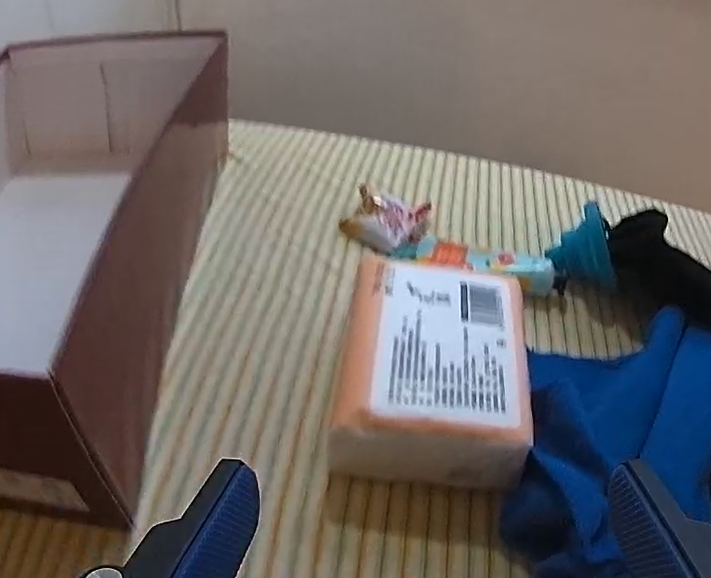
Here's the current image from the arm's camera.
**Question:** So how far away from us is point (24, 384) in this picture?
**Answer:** It's roughly 14.5 cm from the lens.

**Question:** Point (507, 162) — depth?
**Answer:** Somewhere near 77.6 cm.

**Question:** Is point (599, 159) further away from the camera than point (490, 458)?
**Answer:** Yep

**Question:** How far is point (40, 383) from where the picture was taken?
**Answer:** Close to 14.5 cm.

